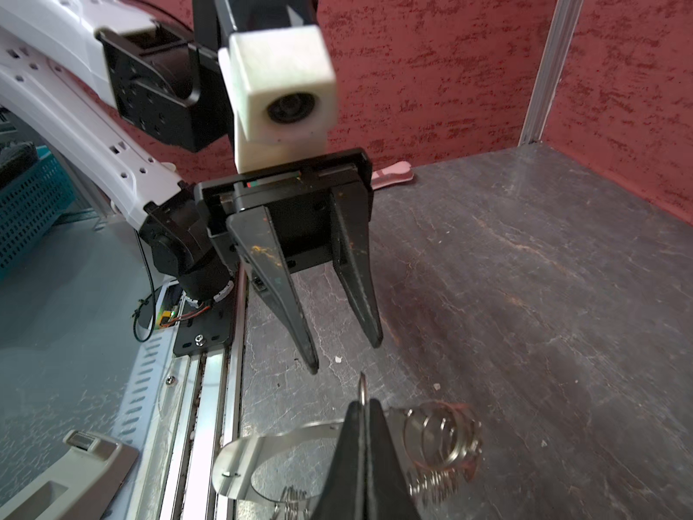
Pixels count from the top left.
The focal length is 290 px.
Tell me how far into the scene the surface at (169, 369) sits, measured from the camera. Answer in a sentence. Seen from the camera, the surface at (169, 369) lies at a depth of 366 mm.
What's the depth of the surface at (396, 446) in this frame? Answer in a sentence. As far as I can tell, the surface at (396, 446) is 231 mm from the camera.
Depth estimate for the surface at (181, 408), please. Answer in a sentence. The photo places the surface at (181, 408) at a depth of 331 mm.
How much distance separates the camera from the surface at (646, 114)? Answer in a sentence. The camera's distance to the surface at (646, 114) comes out to 496 mm.
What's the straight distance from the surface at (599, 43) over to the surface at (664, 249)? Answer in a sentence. A straight line from the surface at (599, 43) to the surface at (664, 249) would be 407 mm long.
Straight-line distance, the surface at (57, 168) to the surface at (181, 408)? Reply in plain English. Straight-line distance, the surface at (57, 168) to the surface at (181, 408): 620 mm.
